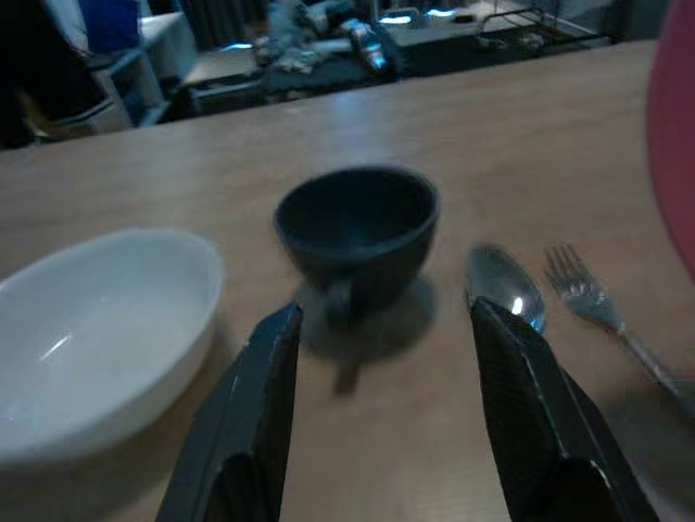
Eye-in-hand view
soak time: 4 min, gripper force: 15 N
For the spot at pixel (269,417) and the fork at (588,299), whose distance to the camera is larger? Answer: fork at (588,299)
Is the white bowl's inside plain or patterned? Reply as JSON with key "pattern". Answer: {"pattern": "plain"}
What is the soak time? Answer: The soak time is 4 minutes.
Ranking the spot at pixel (519,194) and the spot at pixel (321,149) by distance from the camera, which comes out farther? Answer: spot at pixel (321,149)
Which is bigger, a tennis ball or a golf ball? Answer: A tennis ball
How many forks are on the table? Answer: Just one
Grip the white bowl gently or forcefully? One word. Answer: Gently
